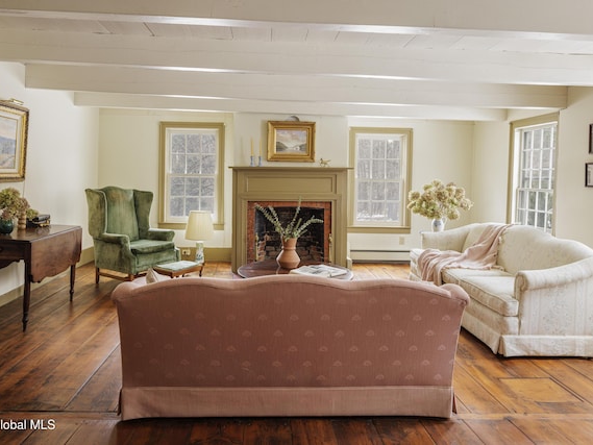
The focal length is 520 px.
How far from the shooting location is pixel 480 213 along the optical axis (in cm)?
779

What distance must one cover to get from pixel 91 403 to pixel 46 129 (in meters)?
3.92

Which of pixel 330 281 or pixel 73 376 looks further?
pixel 73 376

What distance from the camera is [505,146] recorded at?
23.1 ft

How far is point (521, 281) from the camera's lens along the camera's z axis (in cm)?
380

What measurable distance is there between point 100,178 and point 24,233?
333 centimetres

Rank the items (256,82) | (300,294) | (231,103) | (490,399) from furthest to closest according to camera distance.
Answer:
(231,103), (256,82), (490,399), (300,294)

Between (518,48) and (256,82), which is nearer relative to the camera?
(518,48)

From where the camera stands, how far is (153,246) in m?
6.00

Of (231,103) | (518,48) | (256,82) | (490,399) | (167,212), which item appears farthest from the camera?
(167,212)

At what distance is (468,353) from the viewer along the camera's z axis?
4.02m

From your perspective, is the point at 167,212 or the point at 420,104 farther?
the point at 167,212

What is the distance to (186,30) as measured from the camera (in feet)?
12.3

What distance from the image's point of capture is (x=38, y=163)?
18.4ft

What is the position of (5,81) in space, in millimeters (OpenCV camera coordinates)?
(-2728, -1320, 4798)

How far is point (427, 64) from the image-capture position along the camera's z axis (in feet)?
13.6

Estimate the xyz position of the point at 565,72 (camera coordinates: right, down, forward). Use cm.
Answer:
(220, -123, 431)

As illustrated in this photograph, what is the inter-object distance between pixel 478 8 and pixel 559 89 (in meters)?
3.07

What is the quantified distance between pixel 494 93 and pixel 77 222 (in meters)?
5.40

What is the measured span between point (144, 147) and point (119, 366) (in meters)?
4.81

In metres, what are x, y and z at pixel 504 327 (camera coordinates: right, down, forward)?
(1.53, 0.77, 3.85)

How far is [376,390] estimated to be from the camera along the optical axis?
108 inches

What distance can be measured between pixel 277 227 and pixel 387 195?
3810 mm
